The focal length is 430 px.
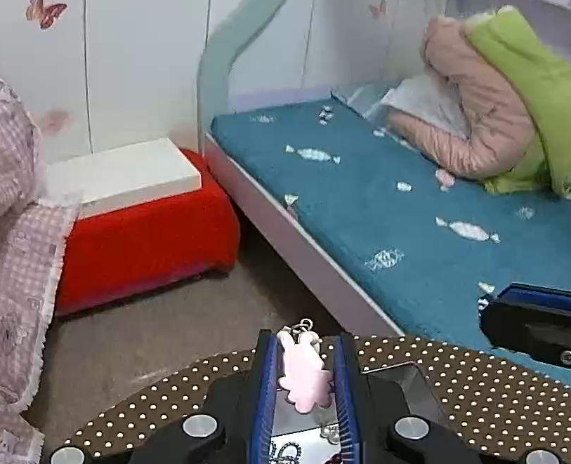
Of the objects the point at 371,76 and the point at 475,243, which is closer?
the point at 475,243

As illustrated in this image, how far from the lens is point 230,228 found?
1318 millimetres

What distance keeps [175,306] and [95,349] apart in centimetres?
29.5

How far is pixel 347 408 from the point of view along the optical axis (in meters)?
0.086

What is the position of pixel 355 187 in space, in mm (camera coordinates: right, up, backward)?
(186, 119, -1146)

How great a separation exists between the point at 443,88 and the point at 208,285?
1.014 m

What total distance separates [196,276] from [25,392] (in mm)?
768

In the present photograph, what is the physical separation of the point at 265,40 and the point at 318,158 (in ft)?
1.620

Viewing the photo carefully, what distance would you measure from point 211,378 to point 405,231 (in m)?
0.770

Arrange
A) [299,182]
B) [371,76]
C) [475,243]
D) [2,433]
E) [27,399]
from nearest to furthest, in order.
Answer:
1. [2,433]
2. [27,399]
3. [475,243]
4. [299,182]
5. [371,76]

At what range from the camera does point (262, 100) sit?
4.993 feet

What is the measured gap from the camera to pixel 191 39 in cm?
127.0

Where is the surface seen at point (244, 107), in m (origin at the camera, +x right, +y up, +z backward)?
(-0.149, 0.447, -1.505)

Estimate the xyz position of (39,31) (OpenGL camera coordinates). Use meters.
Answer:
(-0.717, 0.579, -1.000)

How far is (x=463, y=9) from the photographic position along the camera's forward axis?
164.0 centimetres

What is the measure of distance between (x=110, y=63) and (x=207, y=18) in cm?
34.1

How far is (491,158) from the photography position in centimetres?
115.1

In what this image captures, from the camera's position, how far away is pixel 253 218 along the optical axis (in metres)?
1.253

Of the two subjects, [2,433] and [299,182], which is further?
[299,182]

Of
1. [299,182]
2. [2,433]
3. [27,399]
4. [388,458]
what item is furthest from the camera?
[299,182]

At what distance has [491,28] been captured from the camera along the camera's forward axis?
1120 millimetres

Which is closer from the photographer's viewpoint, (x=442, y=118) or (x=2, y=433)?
(x=2, y=433)

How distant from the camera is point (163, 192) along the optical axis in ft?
3.867
